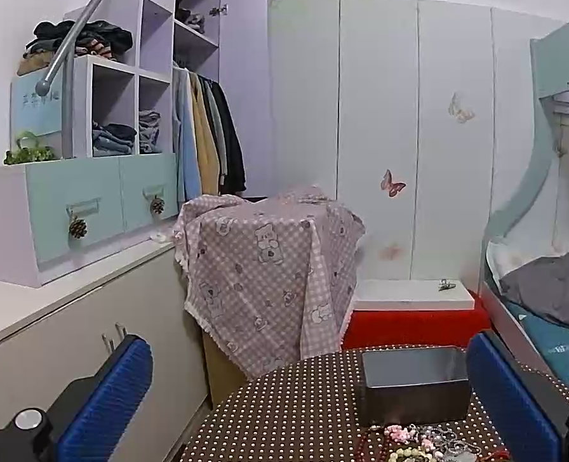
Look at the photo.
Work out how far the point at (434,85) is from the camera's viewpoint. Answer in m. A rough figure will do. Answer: ~1.75 m
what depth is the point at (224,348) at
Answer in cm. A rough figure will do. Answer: ~138 cm
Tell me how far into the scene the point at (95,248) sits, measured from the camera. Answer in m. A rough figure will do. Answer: ~1.02 m
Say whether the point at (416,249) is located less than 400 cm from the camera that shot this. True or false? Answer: true
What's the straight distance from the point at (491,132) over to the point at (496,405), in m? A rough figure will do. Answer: ~1.98 m
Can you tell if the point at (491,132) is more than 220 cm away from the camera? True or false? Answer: false
